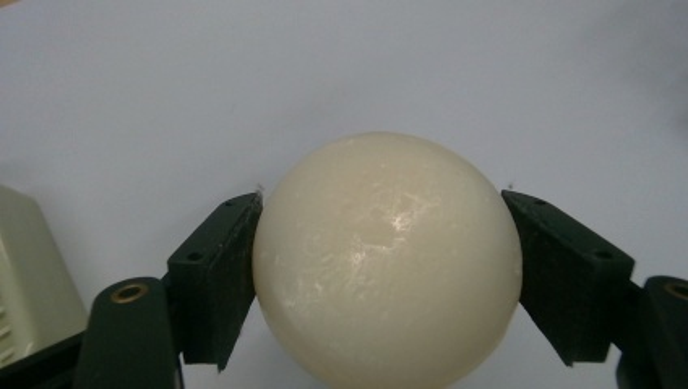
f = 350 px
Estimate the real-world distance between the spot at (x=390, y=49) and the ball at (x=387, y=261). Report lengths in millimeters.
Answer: 197 mm
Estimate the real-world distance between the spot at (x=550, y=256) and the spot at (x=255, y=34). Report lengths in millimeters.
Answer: 236 mm
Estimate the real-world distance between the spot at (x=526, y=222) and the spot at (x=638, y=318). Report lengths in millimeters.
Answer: 27 mm
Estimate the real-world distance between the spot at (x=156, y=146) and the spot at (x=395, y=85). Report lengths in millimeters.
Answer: 147 mm
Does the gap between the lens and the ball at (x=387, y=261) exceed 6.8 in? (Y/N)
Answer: N
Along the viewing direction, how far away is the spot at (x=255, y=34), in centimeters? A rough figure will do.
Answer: 25 cm
